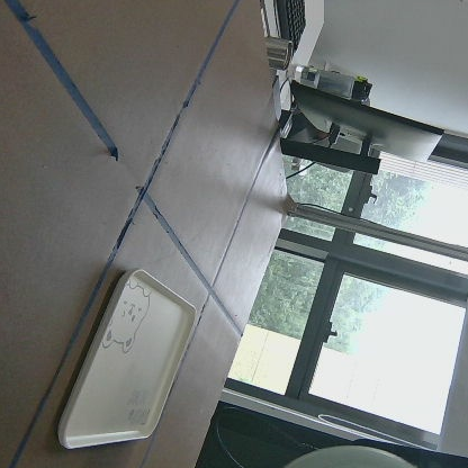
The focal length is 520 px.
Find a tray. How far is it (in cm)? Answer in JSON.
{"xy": [116, 403], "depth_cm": 71.2}
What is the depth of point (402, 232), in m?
1.44
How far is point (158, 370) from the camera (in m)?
0.83
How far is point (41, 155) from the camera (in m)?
0.44
